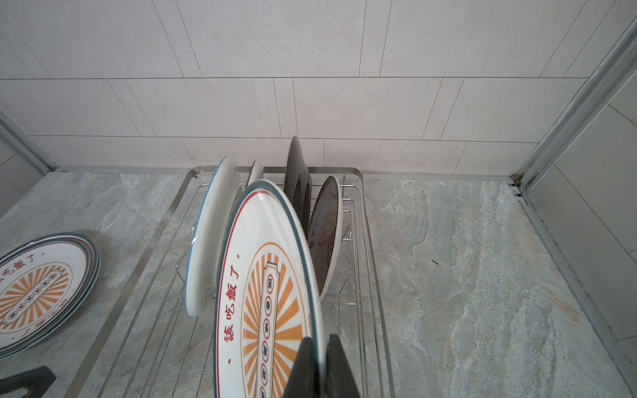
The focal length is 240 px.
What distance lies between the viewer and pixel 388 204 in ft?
1.681

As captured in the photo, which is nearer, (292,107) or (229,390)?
(229,390)

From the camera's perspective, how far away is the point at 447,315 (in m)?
0.368

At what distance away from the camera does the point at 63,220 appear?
1.656 ft

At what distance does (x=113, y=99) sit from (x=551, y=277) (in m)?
0.888

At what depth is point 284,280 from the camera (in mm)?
137

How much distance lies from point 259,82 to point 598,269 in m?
0.685

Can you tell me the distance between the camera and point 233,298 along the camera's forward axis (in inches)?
7.65

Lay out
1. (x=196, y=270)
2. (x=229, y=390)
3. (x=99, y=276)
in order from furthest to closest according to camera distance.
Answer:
(x=99, y=276) → (x=196, y=270) → (x=229, y=390)

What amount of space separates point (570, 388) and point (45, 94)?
40.17 inches

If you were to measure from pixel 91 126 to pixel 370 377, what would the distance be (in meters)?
0.749

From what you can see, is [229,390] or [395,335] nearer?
[229,390]

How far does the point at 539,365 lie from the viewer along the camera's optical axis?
32.5 cm

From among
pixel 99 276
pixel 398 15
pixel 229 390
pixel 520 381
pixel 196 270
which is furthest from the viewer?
pixel 99 276

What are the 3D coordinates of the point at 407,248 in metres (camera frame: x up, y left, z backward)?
(-0.089, -0.165, -0.444)

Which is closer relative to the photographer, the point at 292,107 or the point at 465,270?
the point at 465,270

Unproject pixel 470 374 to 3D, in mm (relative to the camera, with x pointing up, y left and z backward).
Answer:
(-224, -207, -317)

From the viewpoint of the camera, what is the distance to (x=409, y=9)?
38.4 cm

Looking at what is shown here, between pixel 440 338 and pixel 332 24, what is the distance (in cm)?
48.4

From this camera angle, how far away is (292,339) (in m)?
0.125

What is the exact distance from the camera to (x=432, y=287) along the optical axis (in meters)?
0.395

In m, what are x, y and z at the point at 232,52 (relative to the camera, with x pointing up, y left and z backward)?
(0.241, 0.152, -0.439)

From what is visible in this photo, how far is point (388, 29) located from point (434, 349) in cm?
46.4
